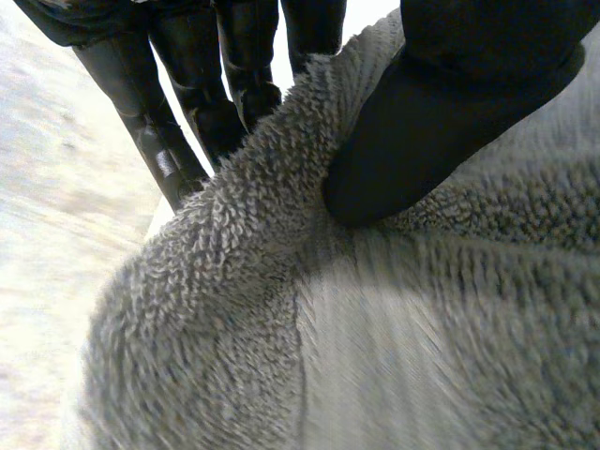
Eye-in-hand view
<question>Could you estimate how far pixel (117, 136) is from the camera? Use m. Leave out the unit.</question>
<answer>0.563</answer>
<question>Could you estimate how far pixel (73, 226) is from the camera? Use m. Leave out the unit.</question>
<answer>0.518</answer>
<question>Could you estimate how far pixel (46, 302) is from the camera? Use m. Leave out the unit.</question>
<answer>0.491</answer>
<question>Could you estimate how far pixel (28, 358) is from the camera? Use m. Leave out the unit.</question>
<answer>0.475</answer>
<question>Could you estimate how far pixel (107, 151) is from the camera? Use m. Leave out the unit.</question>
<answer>0.553</answer>
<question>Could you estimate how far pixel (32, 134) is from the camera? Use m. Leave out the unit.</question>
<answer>0.495</answer>
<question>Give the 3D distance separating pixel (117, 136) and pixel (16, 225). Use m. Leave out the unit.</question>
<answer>0.186</answer>
